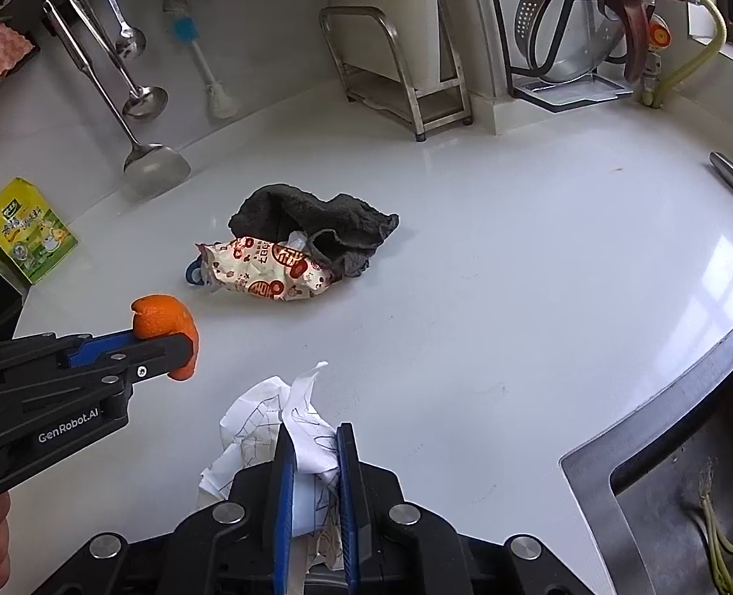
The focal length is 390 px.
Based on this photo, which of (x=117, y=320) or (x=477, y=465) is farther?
(x=117, y=320)

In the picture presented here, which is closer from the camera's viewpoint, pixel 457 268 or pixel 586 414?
pixel 586 414

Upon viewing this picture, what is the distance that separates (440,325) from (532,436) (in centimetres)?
9.9

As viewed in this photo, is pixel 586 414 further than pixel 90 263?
No

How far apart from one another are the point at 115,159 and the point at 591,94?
0.670 m

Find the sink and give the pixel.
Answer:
(661, 530)

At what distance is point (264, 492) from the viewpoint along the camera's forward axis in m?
0.080

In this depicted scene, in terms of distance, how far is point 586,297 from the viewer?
256 mm

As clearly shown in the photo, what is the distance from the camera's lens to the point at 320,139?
0.512m

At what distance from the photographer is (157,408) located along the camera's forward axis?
0.278 m

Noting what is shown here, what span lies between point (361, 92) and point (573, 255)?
0.409m

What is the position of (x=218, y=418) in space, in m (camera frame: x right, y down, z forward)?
(-0.106, 0.087, 0.259)

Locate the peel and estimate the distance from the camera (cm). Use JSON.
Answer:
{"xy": [162, 318], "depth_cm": 17.6}

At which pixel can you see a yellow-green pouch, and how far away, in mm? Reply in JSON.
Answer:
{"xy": [34, 239], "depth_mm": 494}

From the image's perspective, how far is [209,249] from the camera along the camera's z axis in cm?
29.1

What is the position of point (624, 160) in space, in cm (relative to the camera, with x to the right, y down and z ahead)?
(29.0, -16.0, 35.1)

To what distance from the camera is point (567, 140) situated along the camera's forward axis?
39.1 centimetres

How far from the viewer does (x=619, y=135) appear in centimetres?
38.4

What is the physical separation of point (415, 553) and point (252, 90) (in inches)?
24.64

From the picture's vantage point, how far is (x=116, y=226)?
536 mm
